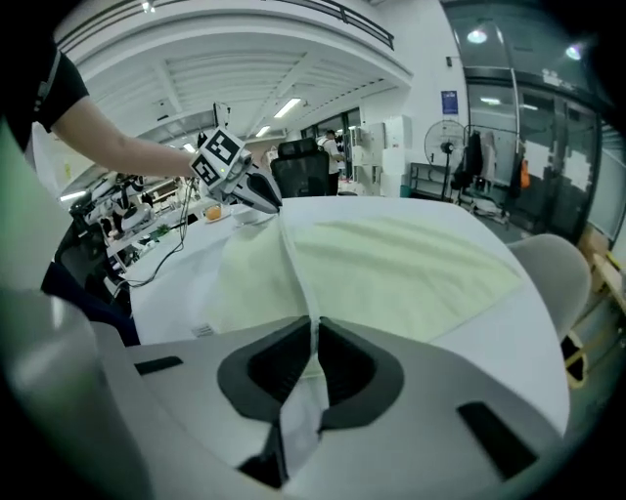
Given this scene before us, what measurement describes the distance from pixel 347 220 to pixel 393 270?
19.4cm

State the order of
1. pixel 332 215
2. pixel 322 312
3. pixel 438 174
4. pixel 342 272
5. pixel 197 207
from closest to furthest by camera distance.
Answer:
1. pixel 322 312
2. pixel 342 272
3. pixel 332 215
4. pixel 197 207
5. pixel 438 174

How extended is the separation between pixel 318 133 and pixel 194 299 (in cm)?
624.2

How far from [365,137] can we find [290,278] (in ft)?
11.930

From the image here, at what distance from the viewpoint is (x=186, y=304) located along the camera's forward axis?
200mm

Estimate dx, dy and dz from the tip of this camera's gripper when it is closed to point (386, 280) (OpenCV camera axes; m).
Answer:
(0.107, -0.007, 0.082)

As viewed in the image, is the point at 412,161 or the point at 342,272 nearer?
the point at 342,272

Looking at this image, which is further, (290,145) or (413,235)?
(290,145)

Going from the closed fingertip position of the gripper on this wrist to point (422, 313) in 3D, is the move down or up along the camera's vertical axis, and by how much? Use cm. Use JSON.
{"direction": "down", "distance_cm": 2.3}

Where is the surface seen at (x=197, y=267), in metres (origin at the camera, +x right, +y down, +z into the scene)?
(-0.275, 0.047, 0.292)

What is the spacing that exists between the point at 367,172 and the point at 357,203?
10.396ft

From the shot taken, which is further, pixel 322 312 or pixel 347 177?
pixel 347 177

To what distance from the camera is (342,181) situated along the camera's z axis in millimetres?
3878

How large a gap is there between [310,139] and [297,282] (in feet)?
4.377

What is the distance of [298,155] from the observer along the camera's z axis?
1.145 m

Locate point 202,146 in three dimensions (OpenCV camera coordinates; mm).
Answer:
(-173, -156, 170)

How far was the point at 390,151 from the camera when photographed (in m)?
2.354

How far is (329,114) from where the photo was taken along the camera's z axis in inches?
145.48

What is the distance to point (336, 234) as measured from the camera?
0.311 m

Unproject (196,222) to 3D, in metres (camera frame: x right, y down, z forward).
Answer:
(-0.613, -0.130, 0.641)

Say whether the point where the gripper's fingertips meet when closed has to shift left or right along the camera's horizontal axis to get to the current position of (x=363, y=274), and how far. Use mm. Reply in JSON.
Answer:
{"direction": "right", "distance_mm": 78}

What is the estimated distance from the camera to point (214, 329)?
149 millimetres

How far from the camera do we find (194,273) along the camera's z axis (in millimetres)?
271

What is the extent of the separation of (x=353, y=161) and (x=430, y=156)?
1.713 meters

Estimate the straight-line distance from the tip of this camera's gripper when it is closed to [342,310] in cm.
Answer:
7.4

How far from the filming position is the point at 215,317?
170 mm

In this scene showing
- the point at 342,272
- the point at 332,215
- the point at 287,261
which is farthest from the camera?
the point at 332,215
